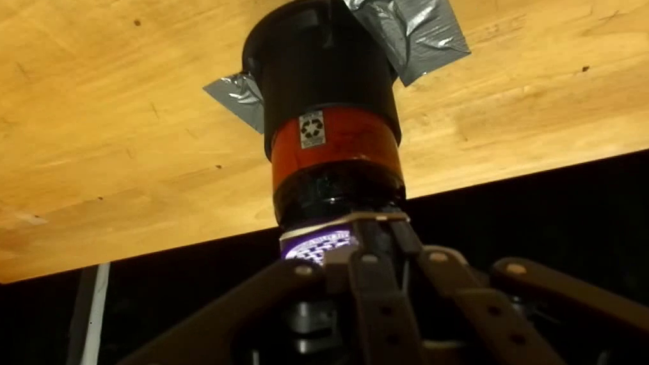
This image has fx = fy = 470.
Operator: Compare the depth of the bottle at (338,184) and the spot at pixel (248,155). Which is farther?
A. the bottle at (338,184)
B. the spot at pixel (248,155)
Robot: B.
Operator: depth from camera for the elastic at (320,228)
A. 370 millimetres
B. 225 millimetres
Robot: B.
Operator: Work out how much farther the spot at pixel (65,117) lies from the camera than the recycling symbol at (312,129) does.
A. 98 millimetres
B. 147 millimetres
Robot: A.
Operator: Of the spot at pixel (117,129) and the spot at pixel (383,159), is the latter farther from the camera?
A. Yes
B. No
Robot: B.
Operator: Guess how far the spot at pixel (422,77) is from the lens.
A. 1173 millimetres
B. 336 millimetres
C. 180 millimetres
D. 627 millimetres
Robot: B.
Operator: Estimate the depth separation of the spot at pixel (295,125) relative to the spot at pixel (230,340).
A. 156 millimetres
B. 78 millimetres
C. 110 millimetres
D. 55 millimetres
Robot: A.
